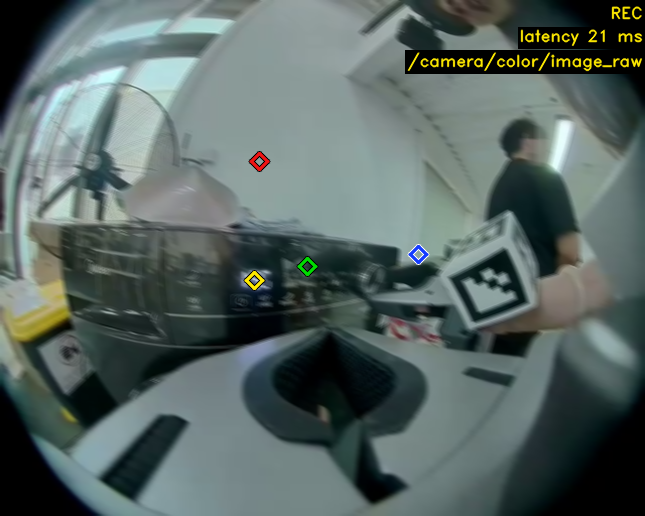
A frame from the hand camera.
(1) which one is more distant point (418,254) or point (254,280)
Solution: Point (418,254)
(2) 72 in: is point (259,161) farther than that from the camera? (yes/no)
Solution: No
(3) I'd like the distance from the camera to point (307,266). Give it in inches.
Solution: Around 7.4 in
